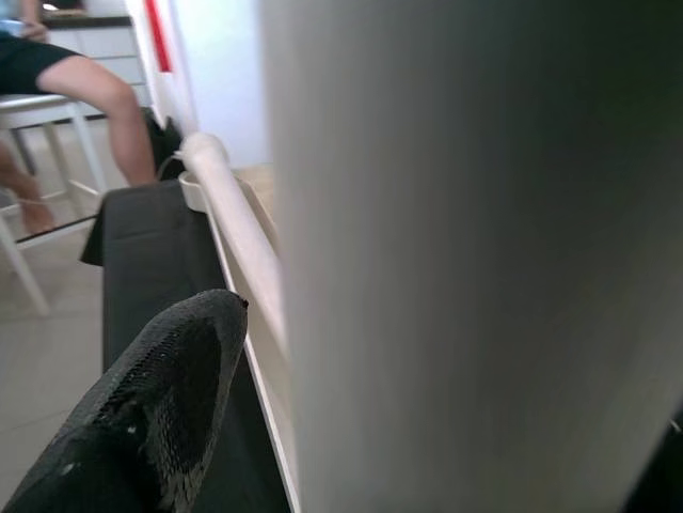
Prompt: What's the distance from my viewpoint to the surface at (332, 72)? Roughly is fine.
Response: 0.09 m.

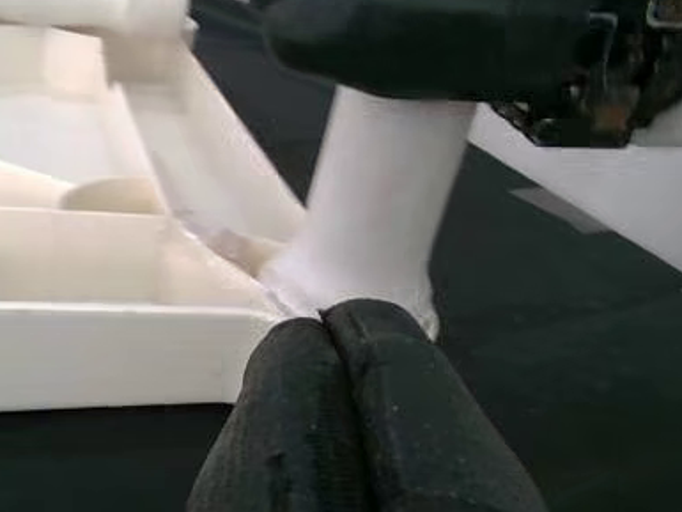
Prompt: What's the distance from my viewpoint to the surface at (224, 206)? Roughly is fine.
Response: 0.34 m.

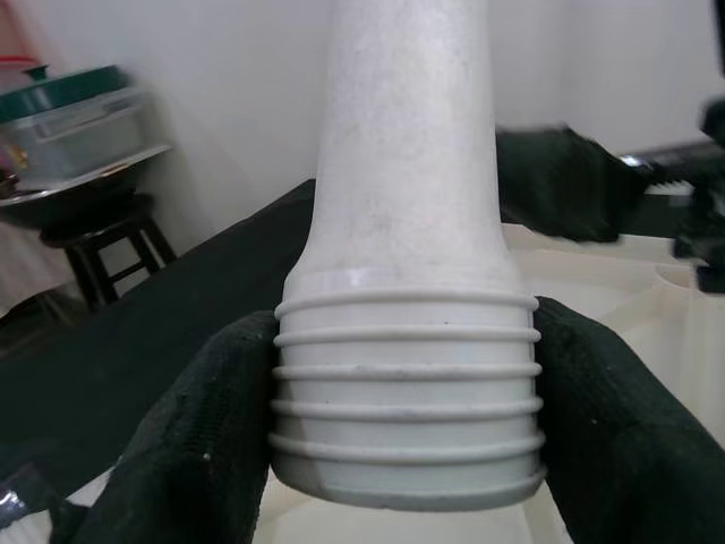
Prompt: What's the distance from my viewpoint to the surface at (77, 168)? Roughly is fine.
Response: 0.88 m.

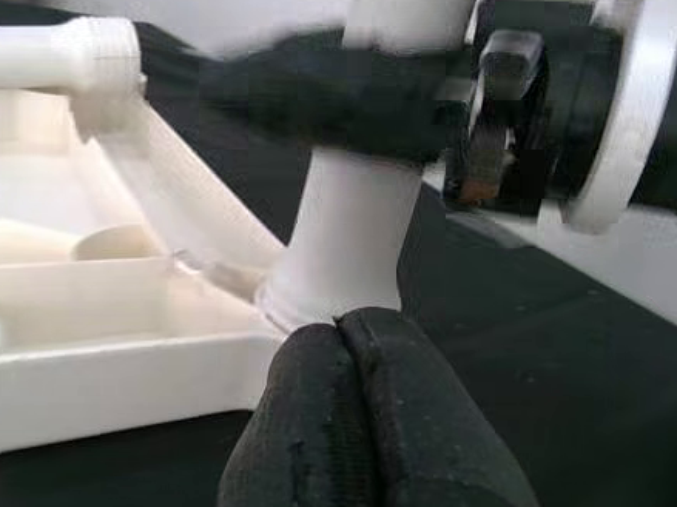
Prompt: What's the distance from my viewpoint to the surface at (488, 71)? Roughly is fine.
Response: 0.16 m.

